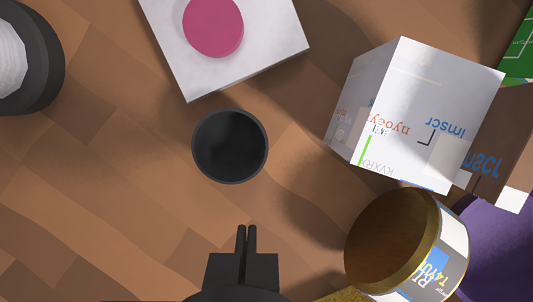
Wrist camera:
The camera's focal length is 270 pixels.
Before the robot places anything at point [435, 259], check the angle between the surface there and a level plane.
15°
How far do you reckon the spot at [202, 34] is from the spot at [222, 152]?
90 millimetres
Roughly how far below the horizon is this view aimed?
79°
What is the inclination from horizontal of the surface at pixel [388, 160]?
0°
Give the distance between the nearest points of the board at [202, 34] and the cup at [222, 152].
15 millimetres
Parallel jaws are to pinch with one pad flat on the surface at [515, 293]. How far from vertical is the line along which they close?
65°
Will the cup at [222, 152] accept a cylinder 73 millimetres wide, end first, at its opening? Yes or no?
no
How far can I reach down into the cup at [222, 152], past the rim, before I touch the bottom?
35 millimetres
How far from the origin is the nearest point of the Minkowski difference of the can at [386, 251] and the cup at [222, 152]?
96 millimetres
